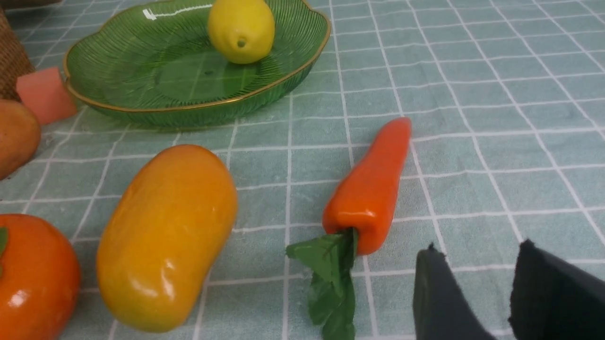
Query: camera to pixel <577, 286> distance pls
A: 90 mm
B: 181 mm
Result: A
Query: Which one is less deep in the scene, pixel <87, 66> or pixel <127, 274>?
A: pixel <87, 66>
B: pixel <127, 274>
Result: B
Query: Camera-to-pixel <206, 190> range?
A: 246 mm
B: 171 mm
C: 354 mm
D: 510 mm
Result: A
